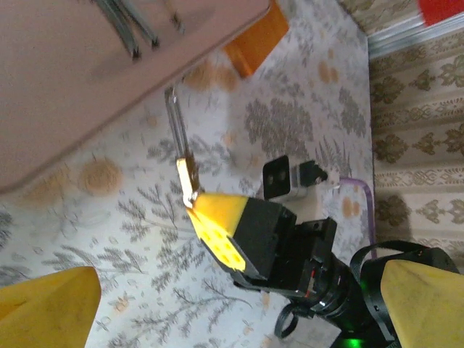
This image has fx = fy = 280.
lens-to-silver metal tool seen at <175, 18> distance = 16 cm
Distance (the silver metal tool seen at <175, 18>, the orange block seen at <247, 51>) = 17 cm
